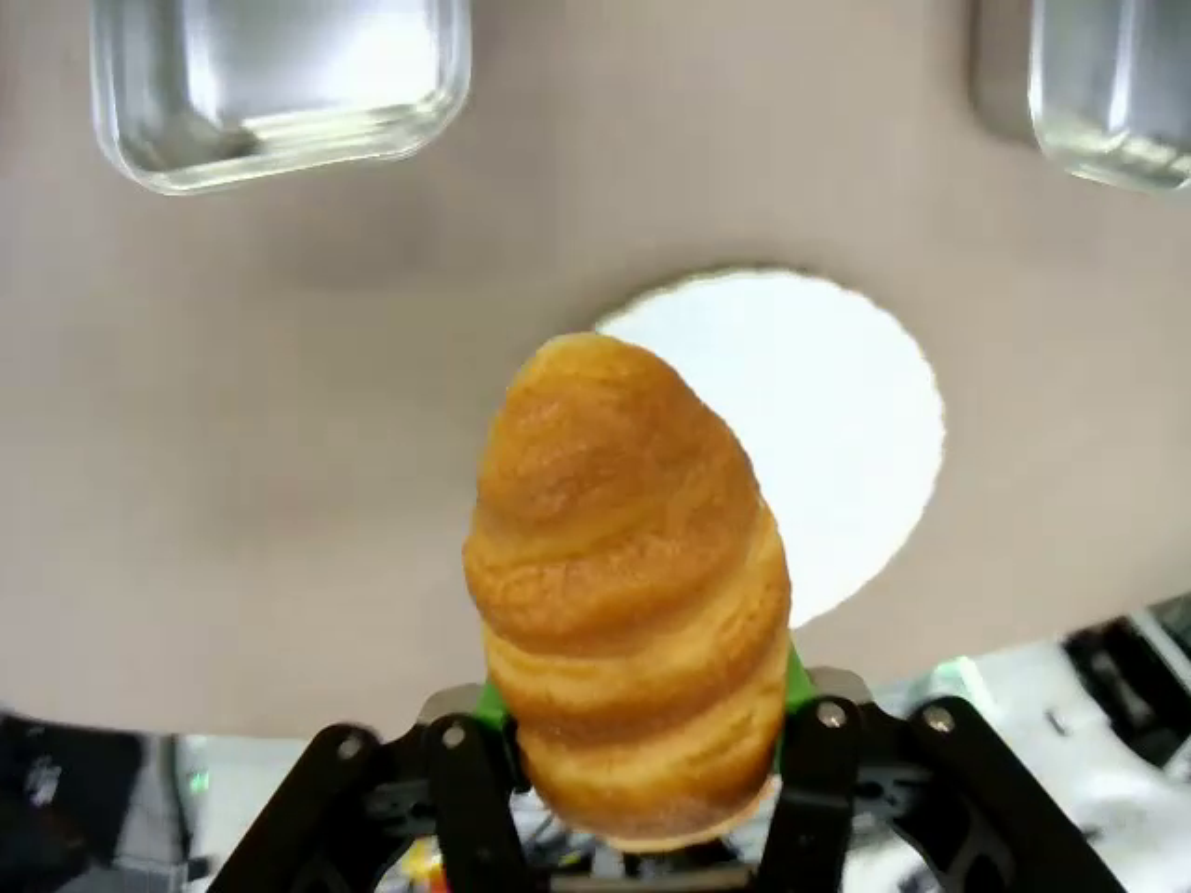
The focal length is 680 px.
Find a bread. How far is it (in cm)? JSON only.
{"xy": [626, 562], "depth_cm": 9.0}
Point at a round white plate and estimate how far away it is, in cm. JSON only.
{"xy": [821, 382], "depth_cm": 30.2}
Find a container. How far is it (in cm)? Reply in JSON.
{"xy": [216, 92], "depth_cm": 20.3}
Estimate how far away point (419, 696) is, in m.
0.403
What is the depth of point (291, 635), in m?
0.363
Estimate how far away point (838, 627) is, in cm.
41.6
